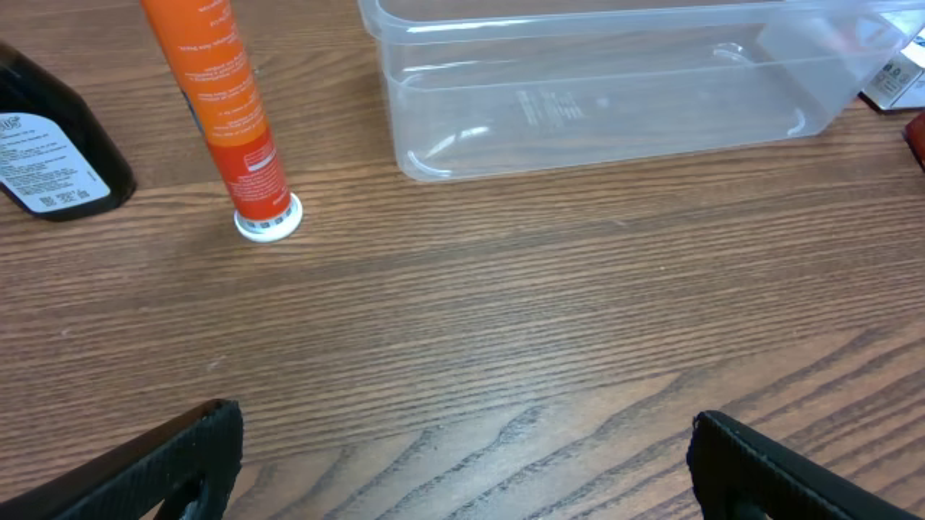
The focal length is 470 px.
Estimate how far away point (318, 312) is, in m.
0.221
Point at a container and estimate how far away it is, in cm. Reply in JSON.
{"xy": [538, 84], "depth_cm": 22.3}
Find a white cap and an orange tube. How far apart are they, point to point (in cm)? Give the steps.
White cap: at (270, 230), depth ≈ 23.8 cm
Orange tube: at (194, 23), depth ≈ 15.5 cm
Gap across the image ≈ 6.4 cm
Depth gap = 23.8 - 15.5 = 8.3 cm
Straight-line distance = √(gap across the image² + depth gap²) = √(6.4² + 8.3²) = 10.5 cm
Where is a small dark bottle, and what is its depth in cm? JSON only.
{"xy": [65, 172], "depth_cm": 22.3}
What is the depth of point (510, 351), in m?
0.215
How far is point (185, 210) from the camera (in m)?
0.251
